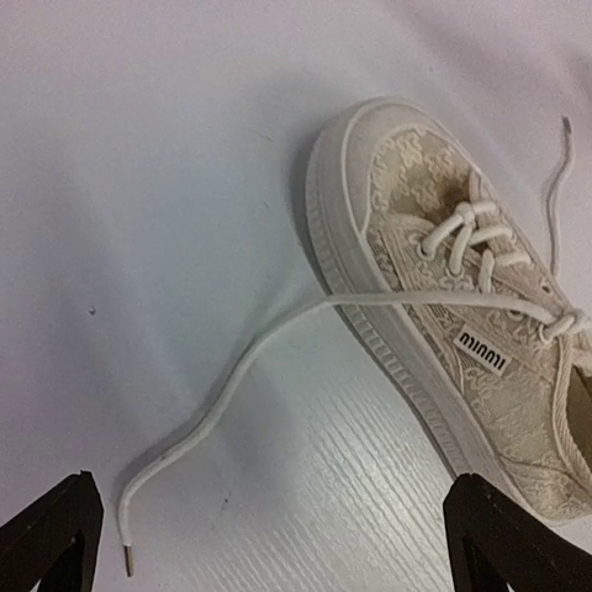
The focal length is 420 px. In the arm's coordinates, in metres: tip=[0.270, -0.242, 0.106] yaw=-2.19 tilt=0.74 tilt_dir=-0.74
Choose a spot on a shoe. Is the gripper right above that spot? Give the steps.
Shoe: pixel (503, 373)
Where the gripper would land: (256, 454)
Error right in the picture ≈ 0.096 m
Error up in the picture ≈ 0.033 m
Picture right, in the arm's axes = (cos(yaw), sin(yaw)) = (cos(-2.19), sin(-2.19)) = (-0.580, -0.814)
Picture up, in the arm's axes = (-sin(yaw), cos(yaw)) = (0.814, -0.580)
Move = error right × picture right + error up × picture up = 0.096 × (-0.580, -0.814) + 0.033 × (0.814, -0.580) = (-0.029, -0.097) m
New position = tip + move = (0.270, -0.242) + (-0.029, -0.097) = (0.241, -0.339) m
Length of the move = √((-0.029)² + (-0.097)²) = 0.101 m
Lined up (within 0.02 m)? 0.101 ≥ 0.02, so no
